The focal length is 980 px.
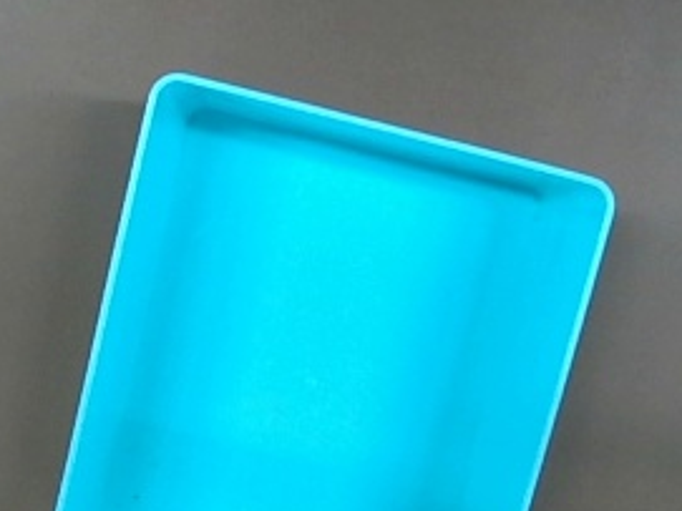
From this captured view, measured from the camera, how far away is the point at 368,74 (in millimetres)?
584

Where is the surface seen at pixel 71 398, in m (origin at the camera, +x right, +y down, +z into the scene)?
(-0.167, 0.089, 0.595)

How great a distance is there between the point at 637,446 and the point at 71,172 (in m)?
0.389

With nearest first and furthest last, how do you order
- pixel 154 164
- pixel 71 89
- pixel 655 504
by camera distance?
pixel 154 164 → pixel 71 89 → pixel 655 504

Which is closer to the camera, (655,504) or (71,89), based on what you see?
(71,89)

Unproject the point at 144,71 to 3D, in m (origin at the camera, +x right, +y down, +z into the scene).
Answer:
(-0.117, -0.109, 0.576)

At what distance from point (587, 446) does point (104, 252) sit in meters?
0.323

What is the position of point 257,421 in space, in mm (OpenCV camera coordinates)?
(-52, 103, 603)

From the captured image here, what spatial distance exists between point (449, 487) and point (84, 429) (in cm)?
24.1

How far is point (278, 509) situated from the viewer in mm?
610

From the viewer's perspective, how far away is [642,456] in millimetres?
618

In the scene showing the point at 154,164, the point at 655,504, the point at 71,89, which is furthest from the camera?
the point at 655,504

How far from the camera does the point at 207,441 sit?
1.976 ft

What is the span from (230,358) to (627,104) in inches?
11.24

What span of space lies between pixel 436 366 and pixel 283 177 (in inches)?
5.89

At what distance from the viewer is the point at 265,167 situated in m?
0.586

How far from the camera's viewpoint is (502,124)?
1.940 feet

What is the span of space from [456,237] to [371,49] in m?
0.124

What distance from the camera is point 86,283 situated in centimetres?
58.8

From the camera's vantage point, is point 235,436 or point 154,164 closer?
point 154,164

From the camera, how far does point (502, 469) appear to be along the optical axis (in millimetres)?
558

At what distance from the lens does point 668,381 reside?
613 mm
